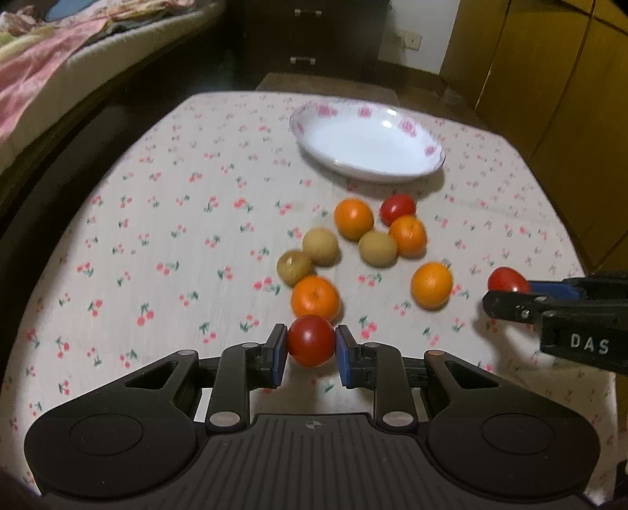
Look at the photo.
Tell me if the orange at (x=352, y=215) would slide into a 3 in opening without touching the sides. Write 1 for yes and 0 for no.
1
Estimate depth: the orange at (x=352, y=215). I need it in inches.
about 9.3 in
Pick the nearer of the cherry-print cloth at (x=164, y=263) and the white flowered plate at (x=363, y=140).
the cherry-print cloth
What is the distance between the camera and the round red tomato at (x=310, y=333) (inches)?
about 5.8 in
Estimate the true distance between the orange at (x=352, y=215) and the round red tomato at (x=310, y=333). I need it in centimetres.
about 12.1 cm
